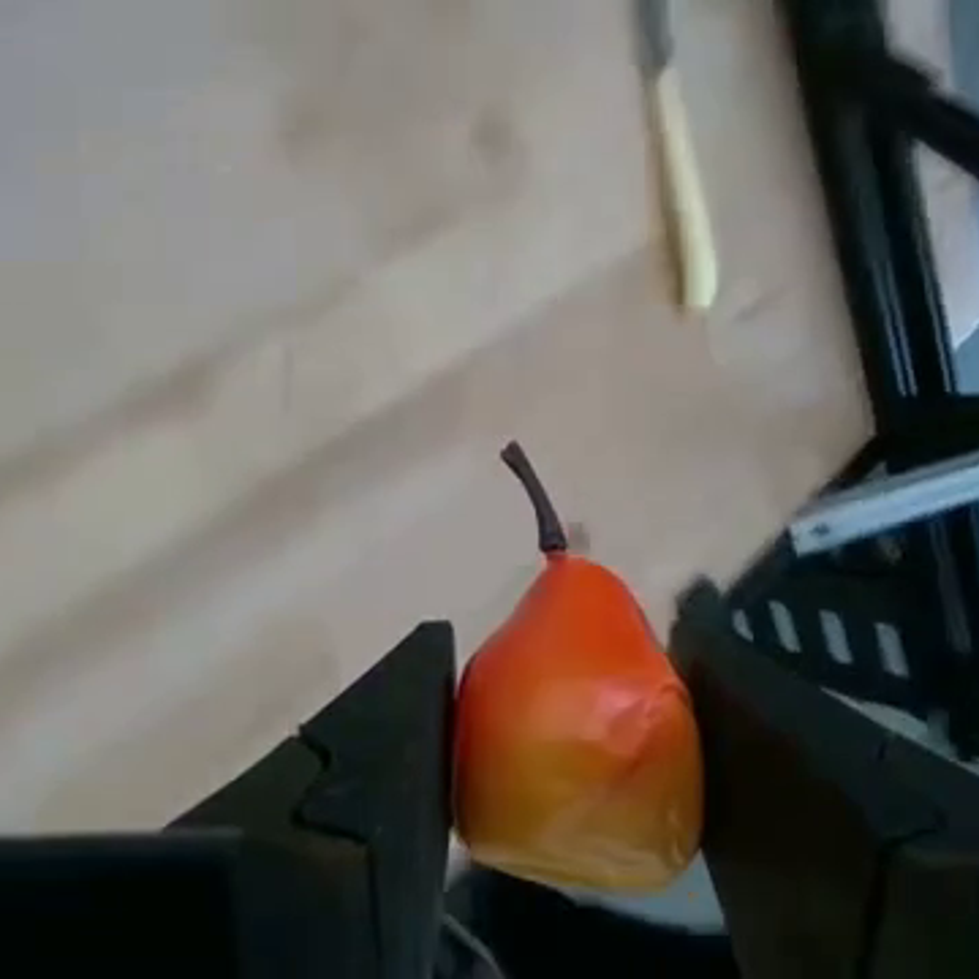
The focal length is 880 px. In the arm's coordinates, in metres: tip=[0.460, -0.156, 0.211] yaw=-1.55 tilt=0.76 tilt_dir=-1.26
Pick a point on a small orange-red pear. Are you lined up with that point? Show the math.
Small orange-red pear: pixel (572, 732)
Going straight down, the gripper lands at: (46, 485)
Error right in the picture ≈ -0.016 m (as if seen from straight overhead; perspective puts the point's pixel right of the landing spot)
Error up in the picture ≈ -0.001 m
Picture right, in the arm's axes = (cos(yaw), sin(yaw)) = (cos(-1.55), sin(-1.55)) = (0.021, -1.000)
Picture up, in the arm's axes = (-sin(yaw), cos(yaw)) = (1.000, 0.021)
Move = error right × picture right + error up × picture up = -0.016 × (0.021, -1.000) + (-0.001) × (1.000, 0.021) = (-0.001, 0.016) m
Goal = tip + move = (0.460, -0.156) + (-0.001, 0.016) = (0.459, -0.140) m
Length of the move = √((-0.001)² + 0.016²) = 0.016 m
Lined up (within 0.02 m)? 0.016 < 0.02, so yes
